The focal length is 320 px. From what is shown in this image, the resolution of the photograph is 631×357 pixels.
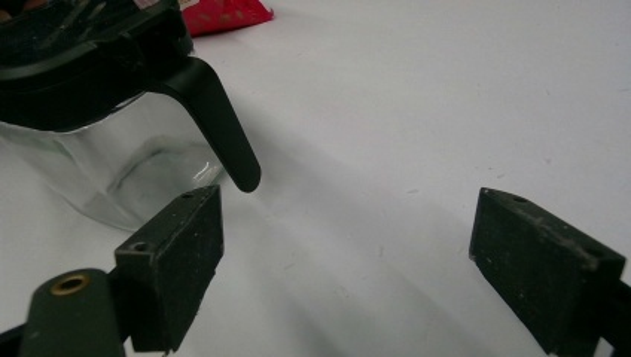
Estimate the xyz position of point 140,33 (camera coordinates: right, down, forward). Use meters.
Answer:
(-0.056, -0.047, 0.103)

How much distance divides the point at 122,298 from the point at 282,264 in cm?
8.1

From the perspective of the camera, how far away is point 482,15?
26.7 cm

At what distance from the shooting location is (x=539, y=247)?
71mm

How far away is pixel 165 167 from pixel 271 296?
10.8cm

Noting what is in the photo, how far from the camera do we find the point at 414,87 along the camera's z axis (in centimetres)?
21.3

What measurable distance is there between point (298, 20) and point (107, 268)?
0.277 metres

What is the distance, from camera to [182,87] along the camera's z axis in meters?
0.109

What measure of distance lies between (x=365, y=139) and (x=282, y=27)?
18.9 centimetres

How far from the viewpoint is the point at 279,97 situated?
0.752ft

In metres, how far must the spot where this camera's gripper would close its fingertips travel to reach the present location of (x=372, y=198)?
0.048

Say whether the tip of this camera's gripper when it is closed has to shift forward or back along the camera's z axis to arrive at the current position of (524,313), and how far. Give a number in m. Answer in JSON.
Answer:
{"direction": "back", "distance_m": 0.036}

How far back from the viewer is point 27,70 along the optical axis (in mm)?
98

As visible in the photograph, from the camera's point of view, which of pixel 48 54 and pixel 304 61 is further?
pixel 304 61

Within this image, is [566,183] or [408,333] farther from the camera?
[566,183]

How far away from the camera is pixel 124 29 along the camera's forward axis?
0.341ft

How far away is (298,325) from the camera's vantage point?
0.398 ft

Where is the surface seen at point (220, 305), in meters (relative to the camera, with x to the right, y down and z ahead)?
(-0.038, 0.051, 0.131)

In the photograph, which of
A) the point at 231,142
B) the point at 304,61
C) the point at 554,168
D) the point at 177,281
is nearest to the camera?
the point at 177,281

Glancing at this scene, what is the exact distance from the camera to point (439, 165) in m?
0.164

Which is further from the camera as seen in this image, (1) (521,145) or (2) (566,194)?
(1) (521,145)

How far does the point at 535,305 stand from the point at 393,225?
0.241 ft

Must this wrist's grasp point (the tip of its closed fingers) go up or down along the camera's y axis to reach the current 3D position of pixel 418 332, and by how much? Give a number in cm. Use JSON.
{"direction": "down", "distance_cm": 4.6}

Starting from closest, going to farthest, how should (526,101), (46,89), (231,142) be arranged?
(46,89) → (231,142) → (526,101)

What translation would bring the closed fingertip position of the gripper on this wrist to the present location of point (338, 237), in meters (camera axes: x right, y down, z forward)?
(0.002, 0.018, 0.032)

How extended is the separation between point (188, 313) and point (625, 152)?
19.6 cm

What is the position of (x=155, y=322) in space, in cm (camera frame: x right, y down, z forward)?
(-3.2, 2.9, 6.5)
